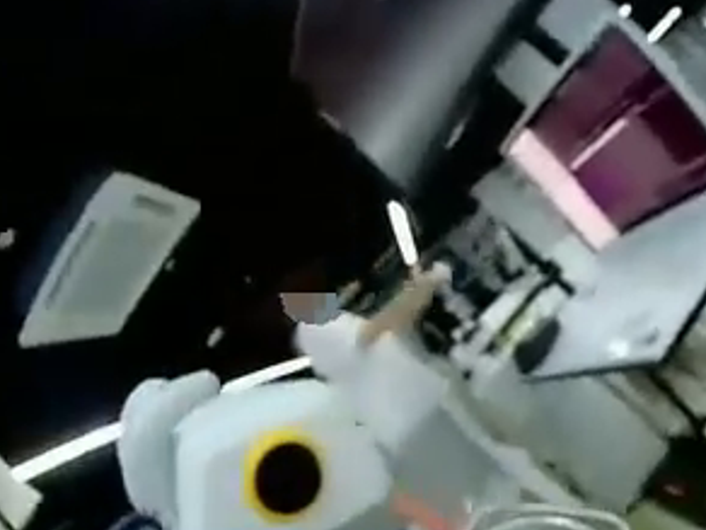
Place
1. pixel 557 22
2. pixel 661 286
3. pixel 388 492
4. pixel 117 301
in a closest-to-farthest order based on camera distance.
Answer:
pixel 388 492
pixel 661 286
pixel 117 301
pixel 557 22

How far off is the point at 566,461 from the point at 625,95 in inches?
53.52

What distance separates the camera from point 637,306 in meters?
0.466

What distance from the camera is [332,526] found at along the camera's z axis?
14.3 cm

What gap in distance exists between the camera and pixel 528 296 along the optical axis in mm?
1234

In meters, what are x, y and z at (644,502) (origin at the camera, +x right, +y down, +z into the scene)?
(0.972, 0.794, 1.394)

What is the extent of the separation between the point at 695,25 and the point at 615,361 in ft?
14.050

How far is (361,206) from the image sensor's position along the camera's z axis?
14.464ft

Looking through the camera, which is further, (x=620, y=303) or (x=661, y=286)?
(x=620, y=303)

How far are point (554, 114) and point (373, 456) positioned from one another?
0.585 metres

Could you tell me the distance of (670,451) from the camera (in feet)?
4.541

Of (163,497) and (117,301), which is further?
(117,301)

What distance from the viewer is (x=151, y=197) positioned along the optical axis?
2.512m

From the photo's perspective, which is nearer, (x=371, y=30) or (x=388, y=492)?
(x=388, y=492)

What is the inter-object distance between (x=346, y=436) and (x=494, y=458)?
46.39 inches

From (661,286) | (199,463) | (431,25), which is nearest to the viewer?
(199,463)

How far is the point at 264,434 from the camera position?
14.0 cm

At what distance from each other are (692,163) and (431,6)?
35.0cm

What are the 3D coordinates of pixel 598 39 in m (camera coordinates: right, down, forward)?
(0.233, -0.262, 0.480)

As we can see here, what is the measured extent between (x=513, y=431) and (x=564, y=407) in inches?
7.32

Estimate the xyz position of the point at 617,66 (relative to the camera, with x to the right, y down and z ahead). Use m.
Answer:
(0.256, -0.233, 0.479)

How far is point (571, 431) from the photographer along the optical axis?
4.870 feet

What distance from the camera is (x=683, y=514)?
1.158m
